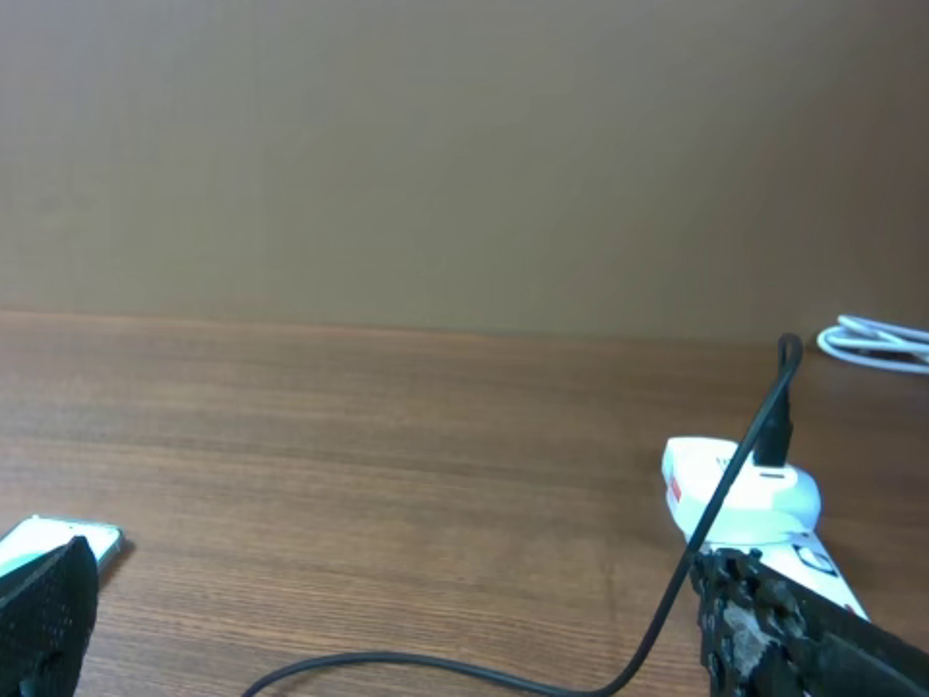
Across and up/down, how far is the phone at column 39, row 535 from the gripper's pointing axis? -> Go 20.9 centimeters to the left and 17.7 centimeters down.
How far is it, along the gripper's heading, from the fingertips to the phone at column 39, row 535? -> Still 20.8 centimeters.
